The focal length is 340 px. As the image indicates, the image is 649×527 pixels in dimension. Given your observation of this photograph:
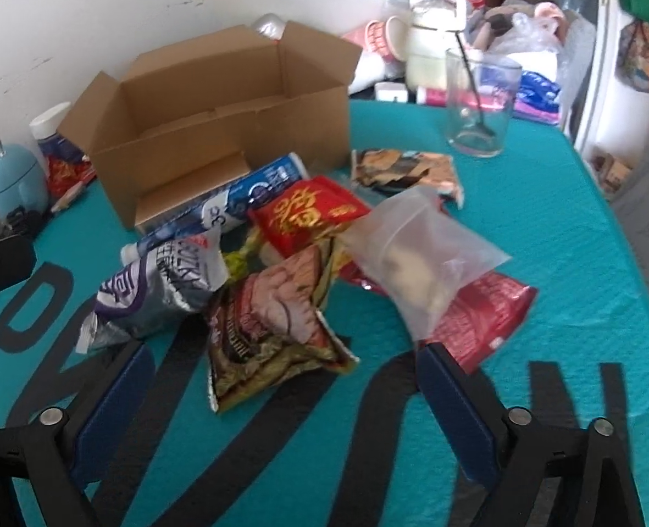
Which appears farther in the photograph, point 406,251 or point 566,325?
point 566,325

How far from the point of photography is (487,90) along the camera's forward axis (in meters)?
0.28

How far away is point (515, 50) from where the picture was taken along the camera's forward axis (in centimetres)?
40.0

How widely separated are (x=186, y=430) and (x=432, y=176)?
0.26 metres

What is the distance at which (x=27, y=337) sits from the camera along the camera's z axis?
193mm

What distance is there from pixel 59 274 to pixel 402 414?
1.002 ft

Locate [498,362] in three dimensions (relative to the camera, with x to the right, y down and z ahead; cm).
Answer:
(10.6, 6.0, 17.9)

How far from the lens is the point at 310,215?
0.19 meters

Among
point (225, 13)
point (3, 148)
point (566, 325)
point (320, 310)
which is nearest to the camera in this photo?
point (320, 310)

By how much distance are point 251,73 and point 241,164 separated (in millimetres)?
266

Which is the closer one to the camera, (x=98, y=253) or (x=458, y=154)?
(x=98, y=253)

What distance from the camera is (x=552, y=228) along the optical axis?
0.832ft

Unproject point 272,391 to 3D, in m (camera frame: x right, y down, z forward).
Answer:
(-0.028, 0.071, 0.177)

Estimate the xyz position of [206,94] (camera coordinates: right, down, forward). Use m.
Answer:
(-0.166, -0.243, 0.422)

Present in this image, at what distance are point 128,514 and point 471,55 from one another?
493 mm

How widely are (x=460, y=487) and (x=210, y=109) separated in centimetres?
51.4

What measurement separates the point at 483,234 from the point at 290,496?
22.9 centimetres

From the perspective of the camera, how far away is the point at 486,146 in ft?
1.06

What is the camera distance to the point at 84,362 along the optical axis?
0.18 metres

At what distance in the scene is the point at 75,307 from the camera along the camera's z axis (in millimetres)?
218

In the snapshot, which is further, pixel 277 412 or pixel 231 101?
pixel 231 101

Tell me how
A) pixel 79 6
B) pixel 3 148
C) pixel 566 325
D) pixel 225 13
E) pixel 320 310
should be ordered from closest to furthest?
pixel 320 310 → pixel 566 325 → pixel 3 148 → pixel 79 6 → pixel 225 13

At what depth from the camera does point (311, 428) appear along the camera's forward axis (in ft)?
0.53
